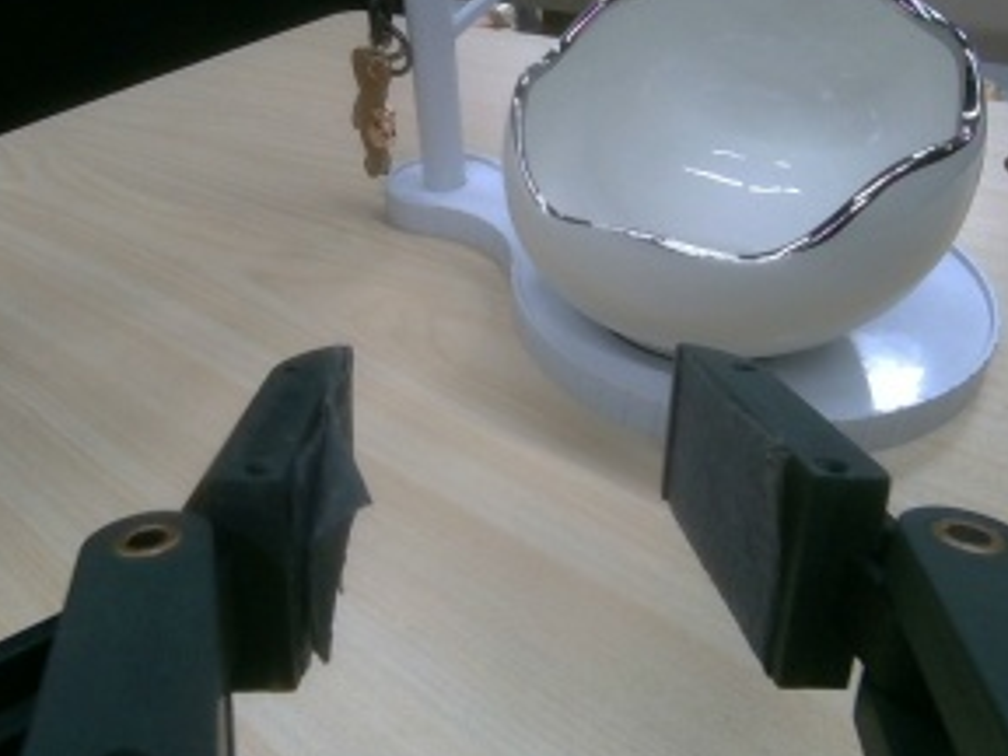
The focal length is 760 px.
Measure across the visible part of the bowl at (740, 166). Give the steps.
Actual size ≈ 12.4 cm
Edges: (505, 150), (981, 150)
Size in pixels = 981 − 505 = 476 px
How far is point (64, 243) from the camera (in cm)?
37.1
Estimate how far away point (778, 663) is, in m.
0.076
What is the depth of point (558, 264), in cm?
22.3
